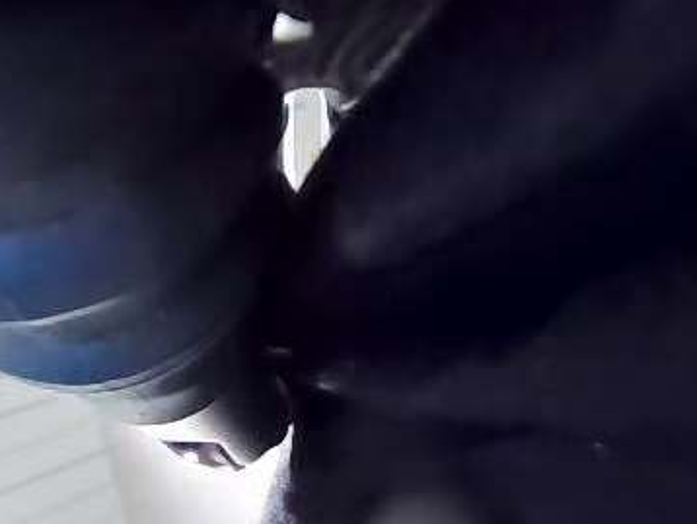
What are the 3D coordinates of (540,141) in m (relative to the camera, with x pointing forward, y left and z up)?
(0.057, -0.018, 0.011)

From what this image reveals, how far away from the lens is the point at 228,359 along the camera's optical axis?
0.069 meters

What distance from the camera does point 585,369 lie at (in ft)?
0.191

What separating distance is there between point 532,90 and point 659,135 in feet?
0.037

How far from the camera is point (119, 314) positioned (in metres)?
0.056

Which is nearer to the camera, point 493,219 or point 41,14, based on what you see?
point 41,14

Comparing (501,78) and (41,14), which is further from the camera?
(501,78)

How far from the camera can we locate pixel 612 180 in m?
0.056

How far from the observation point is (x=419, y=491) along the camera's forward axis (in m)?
0.066

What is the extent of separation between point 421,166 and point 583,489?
35 millimetres

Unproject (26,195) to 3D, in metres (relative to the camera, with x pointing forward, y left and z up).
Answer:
(0.043, 0.025, 0.005)

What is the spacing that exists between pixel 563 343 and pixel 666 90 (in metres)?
0.024

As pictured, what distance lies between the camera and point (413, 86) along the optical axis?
6.1cm

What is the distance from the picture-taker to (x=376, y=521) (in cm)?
6.6

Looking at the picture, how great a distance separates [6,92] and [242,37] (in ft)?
0.065

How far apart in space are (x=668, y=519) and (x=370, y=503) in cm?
3.0

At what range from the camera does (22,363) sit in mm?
56

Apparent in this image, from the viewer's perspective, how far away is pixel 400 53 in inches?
2.47

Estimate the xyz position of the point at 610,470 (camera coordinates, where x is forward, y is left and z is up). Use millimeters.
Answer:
(55, -24, -19)
